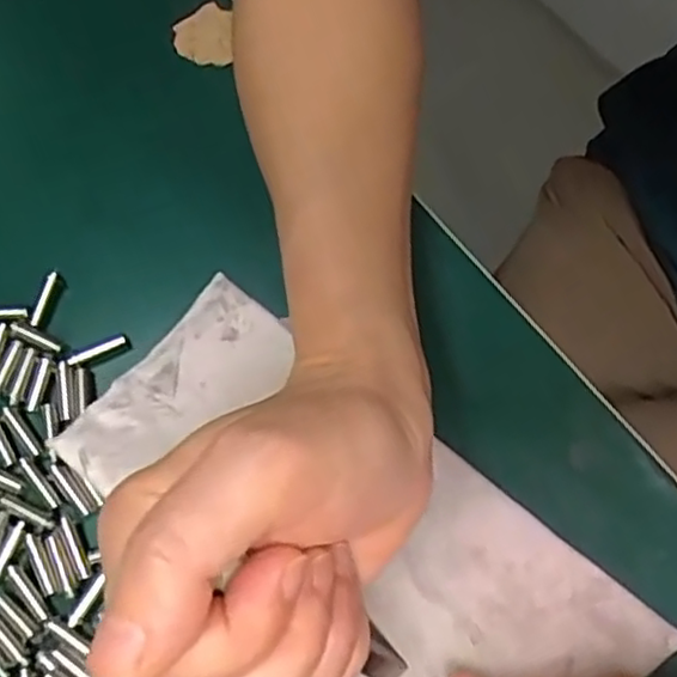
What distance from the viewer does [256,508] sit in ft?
0.506

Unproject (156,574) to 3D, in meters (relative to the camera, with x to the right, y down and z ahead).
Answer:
(-0.034, 0.044, 0.145)

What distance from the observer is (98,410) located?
10.34 inches

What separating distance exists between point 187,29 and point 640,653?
0.276 m

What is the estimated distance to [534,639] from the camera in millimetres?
243

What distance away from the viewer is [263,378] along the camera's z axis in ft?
0.887

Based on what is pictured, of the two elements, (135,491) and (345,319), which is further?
(345,319)

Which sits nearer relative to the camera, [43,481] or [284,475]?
[284,475]

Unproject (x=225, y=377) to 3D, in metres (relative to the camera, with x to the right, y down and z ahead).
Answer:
(-0.039, 0.013, 0.269)

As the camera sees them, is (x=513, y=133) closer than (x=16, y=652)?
No

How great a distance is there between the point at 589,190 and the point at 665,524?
24.9 cm

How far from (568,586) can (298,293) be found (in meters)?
0.127

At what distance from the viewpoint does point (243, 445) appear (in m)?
0.158

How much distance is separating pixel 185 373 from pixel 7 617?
9.5 cm

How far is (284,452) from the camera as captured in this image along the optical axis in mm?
158

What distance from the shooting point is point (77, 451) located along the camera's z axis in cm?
25.4

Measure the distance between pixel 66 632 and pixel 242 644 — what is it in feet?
0.381

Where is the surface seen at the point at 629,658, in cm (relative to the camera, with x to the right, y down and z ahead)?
(8.9, 9.8, 23.9)

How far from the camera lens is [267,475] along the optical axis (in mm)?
156

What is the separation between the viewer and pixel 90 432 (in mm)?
259

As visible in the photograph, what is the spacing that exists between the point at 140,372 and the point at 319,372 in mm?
93

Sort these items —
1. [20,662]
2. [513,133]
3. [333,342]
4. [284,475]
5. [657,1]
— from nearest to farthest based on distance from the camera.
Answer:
[284,475] → [333,342] → [20,662] → [657,1] → [513,133]

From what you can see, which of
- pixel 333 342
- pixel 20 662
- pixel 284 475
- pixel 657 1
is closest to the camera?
pixel 284 475
